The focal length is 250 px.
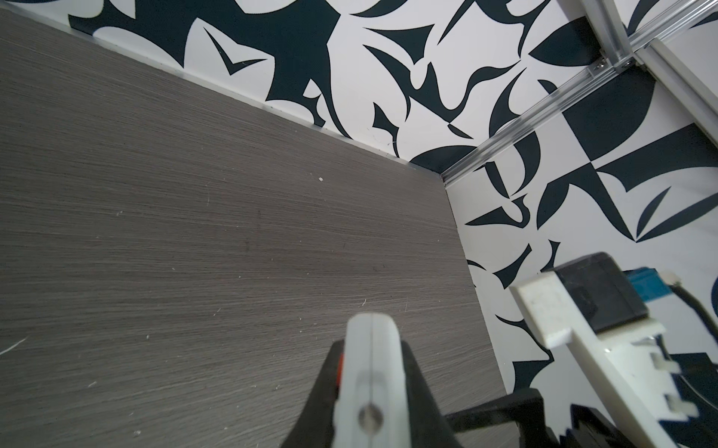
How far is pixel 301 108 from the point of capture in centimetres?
49.1

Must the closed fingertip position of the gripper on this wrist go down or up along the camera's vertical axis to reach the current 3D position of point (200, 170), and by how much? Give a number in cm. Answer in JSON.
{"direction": "up", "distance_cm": 10.5}

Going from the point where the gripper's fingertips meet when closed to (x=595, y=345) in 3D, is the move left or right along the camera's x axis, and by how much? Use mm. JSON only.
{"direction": "right", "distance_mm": 102}

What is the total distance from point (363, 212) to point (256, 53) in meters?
0.30

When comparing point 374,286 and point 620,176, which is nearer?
point 374,286

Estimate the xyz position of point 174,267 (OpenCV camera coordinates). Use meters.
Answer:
(-0.211, 0.054, 0.273)

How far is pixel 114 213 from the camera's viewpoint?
0.858ft

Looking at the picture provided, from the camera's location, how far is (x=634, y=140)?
0.46m

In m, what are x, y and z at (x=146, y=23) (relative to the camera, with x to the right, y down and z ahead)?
(-0.302, -0.242, 0.340)

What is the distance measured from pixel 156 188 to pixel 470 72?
1.777ft

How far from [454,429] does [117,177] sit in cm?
39.1

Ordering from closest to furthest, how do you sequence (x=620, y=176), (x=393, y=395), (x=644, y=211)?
(x=393, y=395) < (x=644, y=211) < (x=620, y=176)

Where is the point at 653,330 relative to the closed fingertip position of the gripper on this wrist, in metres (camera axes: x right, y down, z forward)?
(0.122, -0.004, 0.013)

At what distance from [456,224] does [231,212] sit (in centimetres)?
60.0

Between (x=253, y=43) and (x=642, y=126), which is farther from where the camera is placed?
(x=642, y=126)

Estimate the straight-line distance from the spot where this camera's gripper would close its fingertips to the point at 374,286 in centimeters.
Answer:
33.7

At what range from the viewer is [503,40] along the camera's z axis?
446 millimetres

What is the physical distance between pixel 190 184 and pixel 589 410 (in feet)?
1.38

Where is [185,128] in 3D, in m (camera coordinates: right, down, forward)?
(-0.250, -0.109, 0.342)

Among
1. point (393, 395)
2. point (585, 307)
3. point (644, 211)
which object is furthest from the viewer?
point (644, 211)

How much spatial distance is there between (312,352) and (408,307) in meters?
0.19

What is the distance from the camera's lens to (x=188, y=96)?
363 millimetres

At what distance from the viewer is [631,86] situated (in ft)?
1.56

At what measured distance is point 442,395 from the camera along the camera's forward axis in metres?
0.41

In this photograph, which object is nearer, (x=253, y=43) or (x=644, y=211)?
(x=253, y=43)

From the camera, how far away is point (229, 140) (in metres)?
0.37

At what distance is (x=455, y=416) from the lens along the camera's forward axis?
172 millimetres
